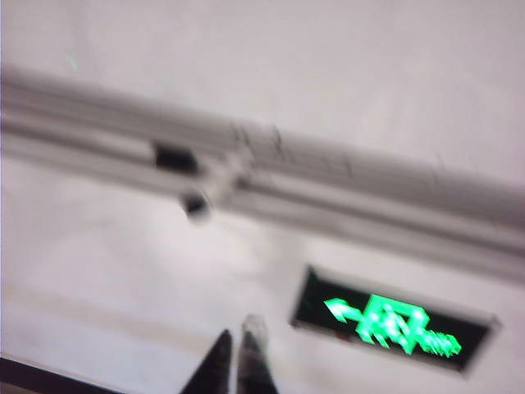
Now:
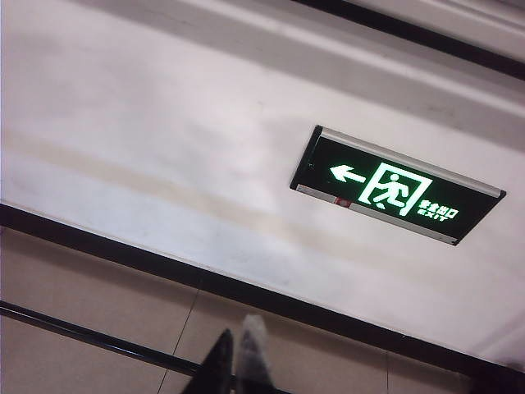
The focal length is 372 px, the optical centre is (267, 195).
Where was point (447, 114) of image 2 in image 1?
[426, 253]
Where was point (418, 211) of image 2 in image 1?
[422, 348]
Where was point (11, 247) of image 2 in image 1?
out of view
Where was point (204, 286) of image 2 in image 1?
out of view
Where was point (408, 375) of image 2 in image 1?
out of view
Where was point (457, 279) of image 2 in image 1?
out of view
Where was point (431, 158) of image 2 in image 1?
[422, 293]
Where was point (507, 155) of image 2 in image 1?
[491, 286]
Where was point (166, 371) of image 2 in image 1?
out of view
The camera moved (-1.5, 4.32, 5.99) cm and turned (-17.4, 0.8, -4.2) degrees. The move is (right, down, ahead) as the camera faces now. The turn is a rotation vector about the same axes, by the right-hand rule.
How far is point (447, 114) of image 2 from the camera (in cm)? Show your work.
In image 1: (426, 253)
Lens distortion: small
Corrected for the turn = (426, 253) rotated by (17.4, -0.8, 4.2) degrees = (419, 150)
Shift in y = 150 - 114 = 36 px
Pixels from centre = 150 - 195 = -45 px
Depth = (focal length * move down - pixels from centre * move ahead) / shift = (372 * 4.32 - (-45) * 5.99) / 36 = (1607.04 - (-269.55)) / 36 = 1876.59 / 36 = 52.1 cm
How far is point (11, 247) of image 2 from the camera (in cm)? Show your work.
In image 1: out of view, so can't triangulate
Estimated depth: about 87.0 cm
